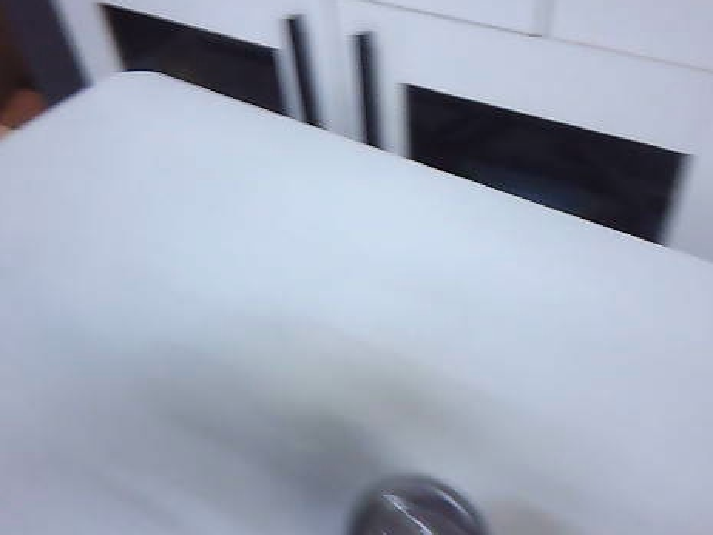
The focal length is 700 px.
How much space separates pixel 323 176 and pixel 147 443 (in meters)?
0.29

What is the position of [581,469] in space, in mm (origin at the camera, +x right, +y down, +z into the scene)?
(134, 121, 414)

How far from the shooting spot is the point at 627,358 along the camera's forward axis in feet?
1.54

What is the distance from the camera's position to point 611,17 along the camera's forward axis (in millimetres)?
508

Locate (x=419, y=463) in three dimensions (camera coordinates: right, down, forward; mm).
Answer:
(38, 120, 424)

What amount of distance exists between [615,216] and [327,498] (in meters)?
0.37

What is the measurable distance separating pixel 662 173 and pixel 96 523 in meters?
0.48

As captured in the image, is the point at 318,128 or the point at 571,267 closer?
the point at 571,267

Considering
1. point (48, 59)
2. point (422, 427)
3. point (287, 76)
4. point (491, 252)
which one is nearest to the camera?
point (422, 427)

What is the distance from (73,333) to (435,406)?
0.27 meters

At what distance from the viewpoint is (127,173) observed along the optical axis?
2.158 ft

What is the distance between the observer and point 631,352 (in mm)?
472

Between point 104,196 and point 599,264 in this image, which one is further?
point 104,196

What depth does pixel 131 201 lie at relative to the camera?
2.063 ft

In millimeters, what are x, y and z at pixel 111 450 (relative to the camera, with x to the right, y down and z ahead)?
(-154, 116, 447)

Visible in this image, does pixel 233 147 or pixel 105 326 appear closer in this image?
pixel 105 326

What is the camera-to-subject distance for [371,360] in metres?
0.48

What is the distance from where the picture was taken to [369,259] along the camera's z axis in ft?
1.82

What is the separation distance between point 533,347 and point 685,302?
12.0 centimetres

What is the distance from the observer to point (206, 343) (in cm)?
50.5

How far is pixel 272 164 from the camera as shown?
0.66m

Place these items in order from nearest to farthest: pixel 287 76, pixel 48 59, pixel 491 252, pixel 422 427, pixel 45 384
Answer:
pixel 422 427
pixel 45 384
pixel 491 252
pixel 287 76
pixel 48 59

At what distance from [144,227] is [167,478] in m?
0.24
